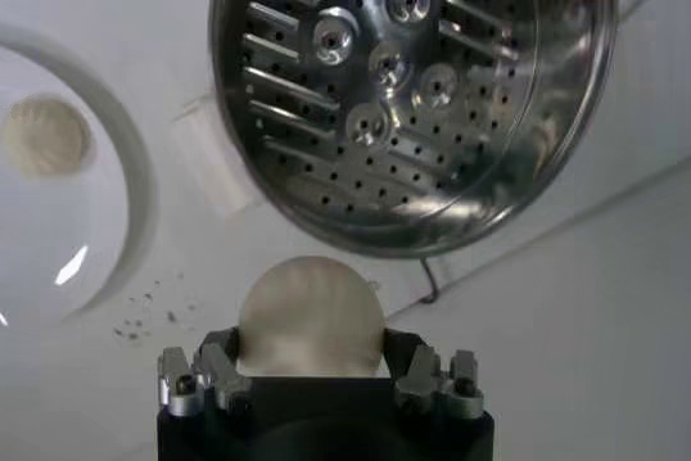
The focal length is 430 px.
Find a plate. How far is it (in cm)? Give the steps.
Location: (48, 225)
Endpoints: (1, 48), (1, 328)
Size in the image = 328 - 48 = 280 px
Real size ≈ 31.3 cm
Distance from the camera = focal length · real size / size in the image = 430 · 31.3 / 280 = 48.1 cm
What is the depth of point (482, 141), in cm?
38.4
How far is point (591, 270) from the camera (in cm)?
62.5
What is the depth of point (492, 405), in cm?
67.1
